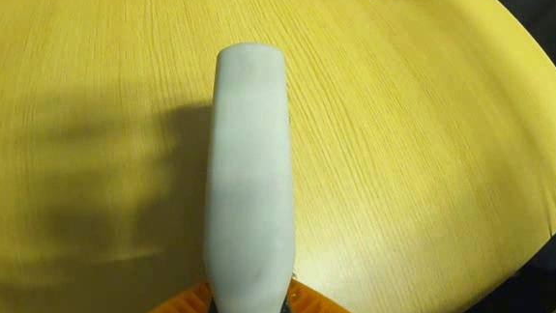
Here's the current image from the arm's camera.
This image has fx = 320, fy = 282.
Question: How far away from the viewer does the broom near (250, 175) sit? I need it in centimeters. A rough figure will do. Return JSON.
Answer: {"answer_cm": 12}

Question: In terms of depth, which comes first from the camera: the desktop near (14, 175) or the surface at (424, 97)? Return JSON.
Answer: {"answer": "desktop near (14, 175)"}

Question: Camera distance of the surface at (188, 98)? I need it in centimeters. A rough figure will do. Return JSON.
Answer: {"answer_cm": 22}

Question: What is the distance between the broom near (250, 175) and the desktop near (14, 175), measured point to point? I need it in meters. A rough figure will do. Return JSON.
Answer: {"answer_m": 0.19}

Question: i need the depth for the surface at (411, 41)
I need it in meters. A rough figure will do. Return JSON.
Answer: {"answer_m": 0.31}

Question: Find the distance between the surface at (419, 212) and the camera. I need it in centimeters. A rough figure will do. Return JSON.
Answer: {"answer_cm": 22}

